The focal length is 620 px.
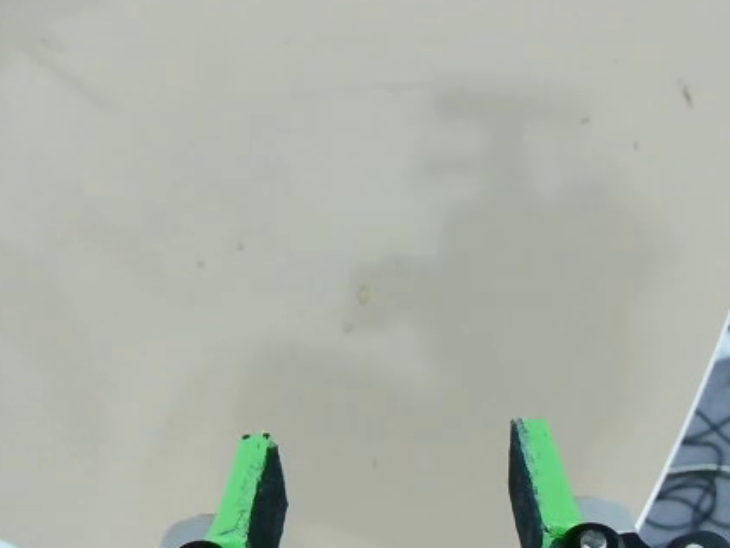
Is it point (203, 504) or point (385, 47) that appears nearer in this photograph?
point (385, 47)

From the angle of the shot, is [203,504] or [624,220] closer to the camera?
[624,220]

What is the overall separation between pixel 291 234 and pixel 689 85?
0.25 m

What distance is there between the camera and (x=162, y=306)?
0.37 meters

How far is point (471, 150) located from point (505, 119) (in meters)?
0.03

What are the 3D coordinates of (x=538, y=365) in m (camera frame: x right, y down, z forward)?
(0.103, 0.054, 0.359)

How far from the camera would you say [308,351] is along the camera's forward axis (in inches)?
14.55

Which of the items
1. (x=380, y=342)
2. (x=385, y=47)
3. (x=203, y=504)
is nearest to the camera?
(x=385, y=47)

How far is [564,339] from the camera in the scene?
35.5cm

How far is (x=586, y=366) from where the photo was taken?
356 millimetres

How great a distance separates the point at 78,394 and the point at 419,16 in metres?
0.32

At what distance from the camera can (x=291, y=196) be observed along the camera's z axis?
0.35 m

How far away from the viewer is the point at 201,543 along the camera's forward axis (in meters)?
0.10

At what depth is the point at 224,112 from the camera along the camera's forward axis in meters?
0.35

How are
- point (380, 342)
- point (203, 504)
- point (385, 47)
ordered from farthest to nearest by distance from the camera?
point (203, 504) > point (380, 342) > point (385, 47)

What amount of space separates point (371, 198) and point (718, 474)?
1.37m

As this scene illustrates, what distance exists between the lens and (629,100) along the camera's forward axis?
328 millimetres

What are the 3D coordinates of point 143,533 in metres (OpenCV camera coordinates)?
(-0.162, 0.185, 0.405)

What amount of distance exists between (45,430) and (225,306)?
0.570 feet

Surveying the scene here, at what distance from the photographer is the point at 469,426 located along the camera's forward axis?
36.9 centimetres

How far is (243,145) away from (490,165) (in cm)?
14.1

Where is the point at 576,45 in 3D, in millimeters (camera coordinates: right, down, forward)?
(119, -132, 326)
